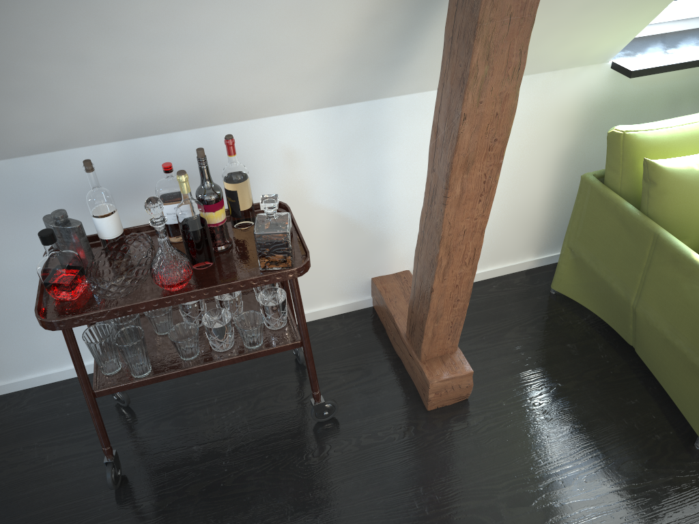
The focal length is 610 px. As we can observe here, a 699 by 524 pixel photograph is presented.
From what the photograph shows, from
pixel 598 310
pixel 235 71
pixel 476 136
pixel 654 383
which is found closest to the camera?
pixel 476 136

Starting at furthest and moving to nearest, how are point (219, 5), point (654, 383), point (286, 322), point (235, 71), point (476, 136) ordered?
point (654, 383) > point (286, 322) > point (235, 71) > point (476, 136) > point (219, 5)

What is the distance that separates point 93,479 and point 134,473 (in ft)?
0.45

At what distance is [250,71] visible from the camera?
1731 millimetres

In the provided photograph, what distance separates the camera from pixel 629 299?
7.31ft

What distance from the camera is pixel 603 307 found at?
2462mm

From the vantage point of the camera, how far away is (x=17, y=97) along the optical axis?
157 centimetres

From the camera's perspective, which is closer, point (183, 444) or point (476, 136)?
point (476, 136)

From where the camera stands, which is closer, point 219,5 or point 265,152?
point 219,5

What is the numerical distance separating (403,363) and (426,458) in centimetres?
43

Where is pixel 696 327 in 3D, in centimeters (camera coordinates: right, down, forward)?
(112, 21, 195)

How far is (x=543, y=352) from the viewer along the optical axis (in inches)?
95.5

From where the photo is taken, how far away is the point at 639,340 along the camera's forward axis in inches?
89.3

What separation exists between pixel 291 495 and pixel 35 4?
5.08ft

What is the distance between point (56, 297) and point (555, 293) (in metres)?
2.01

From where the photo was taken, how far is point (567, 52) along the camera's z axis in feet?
7.03

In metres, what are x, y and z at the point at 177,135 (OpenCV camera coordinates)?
(-0.56, -0.41, 1.98)

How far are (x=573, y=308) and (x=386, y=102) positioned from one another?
4.05ft

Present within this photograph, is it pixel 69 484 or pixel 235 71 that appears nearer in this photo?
pixel 235 71

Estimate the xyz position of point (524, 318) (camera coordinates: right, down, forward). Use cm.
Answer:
(75, 24, 258)

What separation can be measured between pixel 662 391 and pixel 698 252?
535mm

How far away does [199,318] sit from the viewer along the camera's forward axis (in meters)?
2.00

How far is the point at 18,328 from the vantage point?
87.3 inches
